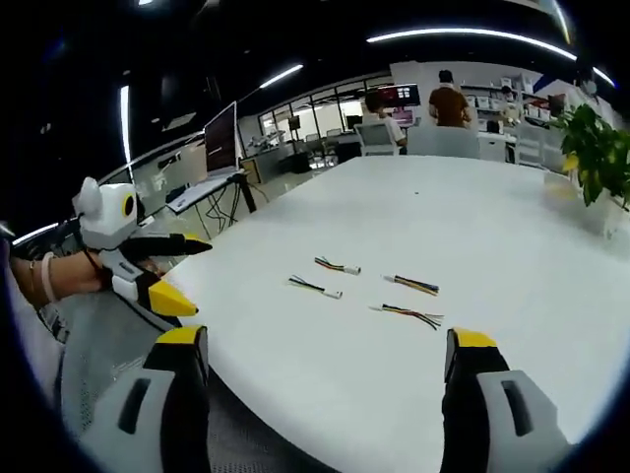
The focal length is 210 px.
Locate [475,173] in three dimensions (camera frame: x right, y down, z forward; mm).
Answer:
(577, -250, 604)

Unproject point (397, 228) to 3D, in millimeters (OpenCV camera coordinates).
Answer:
(149, -24, 401)

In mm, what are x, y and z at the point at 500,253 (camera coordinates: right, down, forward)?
(298, 23, 256)

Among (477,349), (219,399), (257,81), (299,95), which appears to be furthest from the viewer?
(299,95)

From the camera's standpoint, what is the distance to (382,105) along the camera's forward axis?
1909 millimetres

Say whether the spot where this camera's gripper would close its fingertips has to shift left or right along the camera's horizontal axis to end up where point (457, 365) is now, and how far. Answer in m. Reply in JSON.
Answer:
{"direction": "right", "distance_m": 0.047}

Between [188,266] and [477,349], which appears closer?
[477,349]

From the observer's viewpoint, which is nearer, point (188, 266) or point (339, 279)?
point (339, 279)

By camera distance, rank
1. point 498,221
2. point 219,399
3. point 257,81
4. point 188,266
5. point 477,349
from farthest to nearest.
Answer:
point 257,81
point 188,266
point 498,221
point 219,399
point 477,349

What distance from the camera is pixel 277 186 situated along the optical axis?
14.061 ft

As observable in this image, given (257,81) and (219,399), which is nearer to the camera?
(219,399)

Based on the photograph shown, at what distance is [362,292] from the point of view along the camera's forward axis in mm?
280

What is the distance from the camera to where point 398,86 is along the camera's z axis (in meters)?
2.436

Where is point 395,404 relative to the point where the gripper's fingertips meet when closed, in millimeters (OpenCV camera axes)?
(55, 97, 12)

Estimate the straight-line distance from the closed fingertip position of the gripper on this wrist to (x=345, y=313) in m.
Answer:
0.134

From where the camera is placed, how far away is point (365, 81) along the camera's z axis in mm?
4483

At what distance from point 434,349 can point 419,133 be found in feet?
4.129

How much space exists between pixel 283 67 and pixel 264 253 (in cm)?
533.1

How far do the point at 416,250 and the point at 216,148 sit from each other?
2.584 feet

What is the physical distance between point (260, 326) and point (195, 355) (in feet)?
0.689

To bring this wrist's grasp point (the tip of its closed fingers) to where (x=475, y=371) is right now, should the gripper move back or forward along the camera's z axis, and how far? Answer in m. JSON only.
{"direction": "back", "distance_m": 0.074}

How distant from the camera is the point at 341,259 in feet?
1.166

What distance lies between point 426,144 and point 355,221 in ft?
3.139

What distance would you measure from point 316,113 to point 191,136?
3832 mm

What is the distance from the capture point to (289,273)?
35.4 centimetres

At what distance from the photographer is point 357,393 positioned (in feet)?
0.524

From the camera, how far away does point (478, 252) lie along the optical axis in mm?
276
